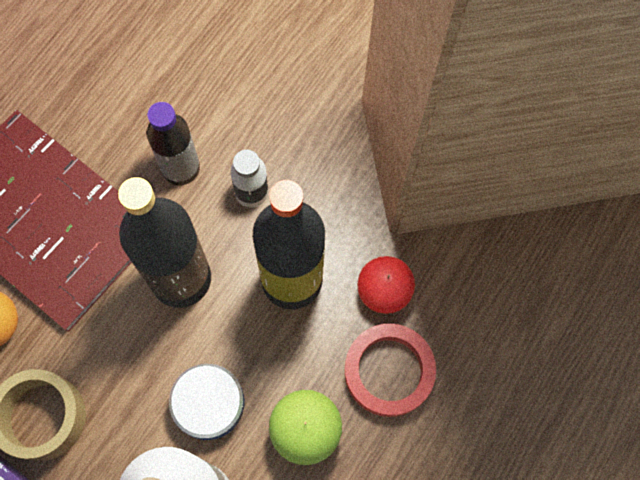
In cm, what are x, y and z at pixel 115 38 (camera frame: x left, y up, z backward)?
(27.5, 27.1, -119.3)

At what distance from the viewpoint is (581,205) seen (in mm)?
1130

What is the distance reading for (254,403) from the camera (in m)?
1.051

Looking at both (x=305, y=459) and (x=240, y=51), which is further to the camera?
(x=240, y=51)

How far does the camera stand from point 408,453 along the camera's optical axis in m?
1.036

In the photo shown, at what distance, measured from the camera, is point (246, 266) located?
110.1 cm

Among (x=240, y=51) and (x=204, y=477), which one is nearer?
(x=204, y=477)

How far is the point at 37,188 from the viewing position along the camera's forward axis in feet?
3.647

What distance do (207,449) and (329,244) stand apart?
28.8cm

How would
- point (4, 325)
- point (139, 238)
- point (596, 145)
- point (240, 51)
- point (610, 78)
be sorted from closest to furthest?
point (610, 78)
point (139, 238)
point (596, 145)
point (4, 325)
point (240, 51)

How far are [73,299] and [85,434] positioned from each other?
16.1 centimetres

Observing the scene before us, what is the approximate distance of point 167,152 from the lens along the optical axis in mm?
1029

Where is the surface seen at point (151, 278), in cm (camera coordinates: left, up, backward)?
(18.1, -4.1, -95.6)

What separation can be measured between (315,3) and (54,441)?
2.160 feet

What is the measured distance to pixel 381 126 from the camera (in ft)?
3.400

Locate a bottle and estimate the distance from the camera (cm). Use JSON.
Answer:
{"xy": [163, 245], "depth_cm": 88.6}

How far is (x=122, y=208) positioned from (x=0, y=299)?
0.595 ft

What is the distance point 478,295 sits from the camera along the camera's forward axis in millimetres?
1094
